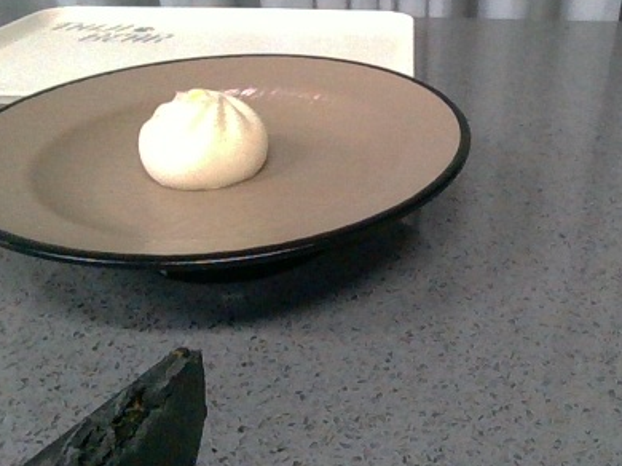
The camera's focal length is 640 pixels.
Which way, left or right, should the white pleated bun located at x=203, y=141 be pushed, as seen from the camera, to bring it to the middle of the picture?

right

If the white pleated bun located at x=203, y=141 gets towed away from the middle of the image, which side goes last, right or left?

right

